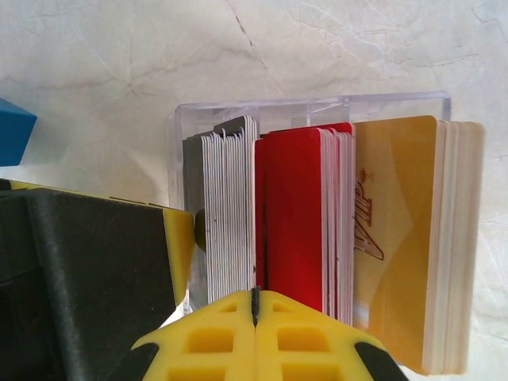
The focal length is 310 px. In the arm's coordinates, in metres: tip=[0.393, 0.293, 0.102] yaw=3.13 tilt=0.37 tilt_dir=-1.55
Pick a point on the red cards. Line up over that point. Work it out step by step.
Red cards: pixel (298, 206)
Spot straight below the gripper: (255, 272)
Offset right in the picture ≈ 0.016 m
Offset up in the picture ≈ 0.027 m
Picture right, in the arm's axes = (cos(yaw), sin(yaw)) = (cos(3.13), sin(3.13)) = (-1.000, 0.012)
Picture up, in the arm's axes = (-sin(yaw), cos(yaw)) = (-0.012, -1.000)
Move = offset right × picture right + offset up × picture up = 0.016 × (-1.000, 0.012) + 0.027 × (-0.012, -1.000) = (-0.016, -0.027) m
Target = tip + move = (0.393, 0.293) + (-0.016, -0.027) = (0.377, 0.266) m
Distance to move = √((-0.016)² + (-0.027)²) = 0.031 m
Lined up before moving (within 0.02 m)? 0.031 ≥ 0.02, so no
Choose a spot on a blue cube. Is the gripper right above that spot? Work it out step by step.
Blue cube: pixel (12, 131)
Spot straight below the gripper: (255, 272)
Offset right in the picture ≈ -0.130 m
Offset up in the picture ≈ 0.063 m
Picture right, in the arm's axes = (cos(yaw), sin(yaw)) = (cos(3.13), sin(3.13)) = (-1.000, 0.012)
Picture up, in the arm's axes = (-sin(yaw), cos(yaw)) = (-0.012, -1.000)
Move = offset right × picture right + offset up × picture up = -0.130 × (-1.000, 0.012) + 0.063 × (-0.012, -1.000) = (0.129, -0.065) m
Target = tip + move = (0.393, 0.293) + (0.129, -0.065) = (0.522, 0.228) m
Distance to move = √(0.129² + (-0.065)²) = 0.144 m
Lined up (within 0.02 m)? 0.144 ≥ 0.02, so no
